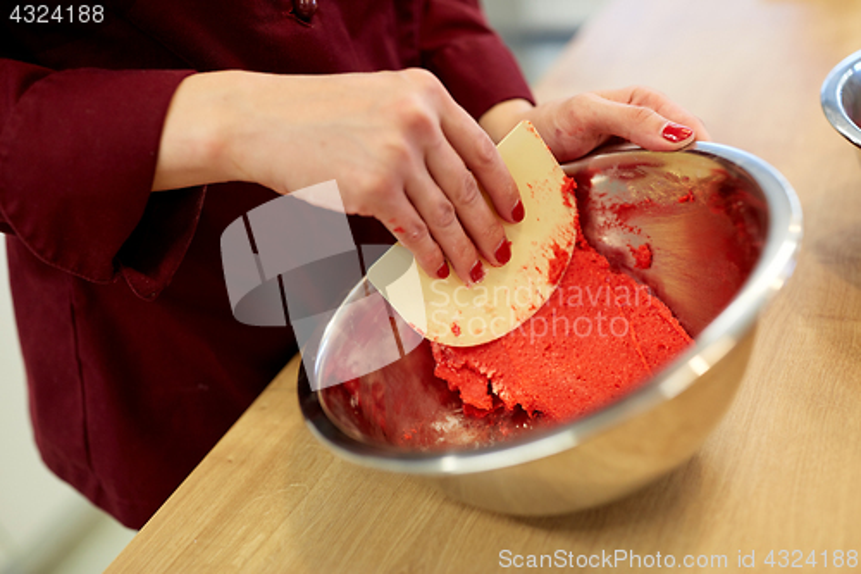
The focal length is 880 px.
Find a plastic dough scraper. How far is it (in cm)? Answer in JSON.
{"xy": [498, 283], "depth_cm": 46.1}
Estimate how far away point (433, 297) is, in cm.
45.5
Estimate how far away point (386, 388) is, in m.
0.456
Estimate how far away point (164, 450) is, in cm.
55.5
